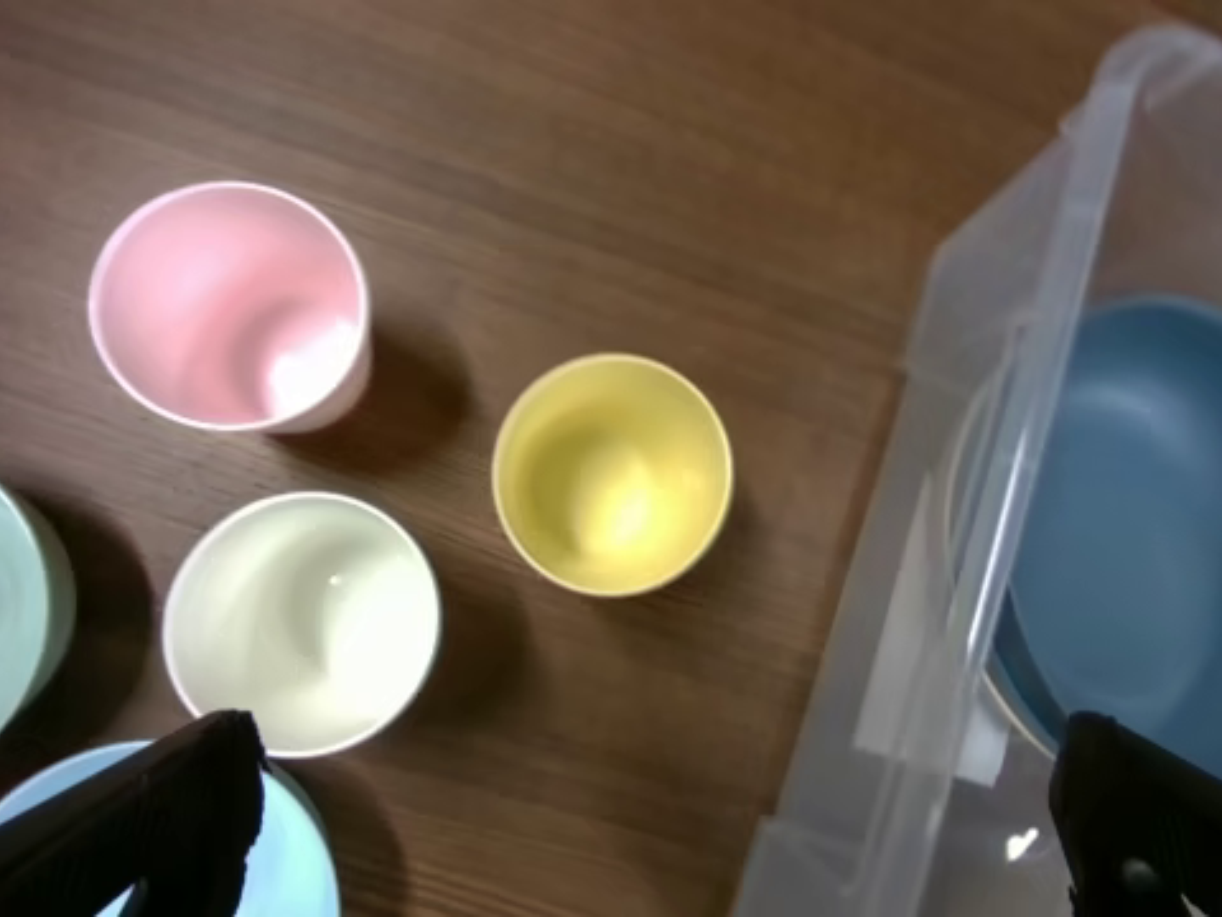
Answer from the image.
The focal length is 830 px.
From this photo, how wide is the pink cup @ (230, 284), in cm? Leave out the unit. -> 9.3
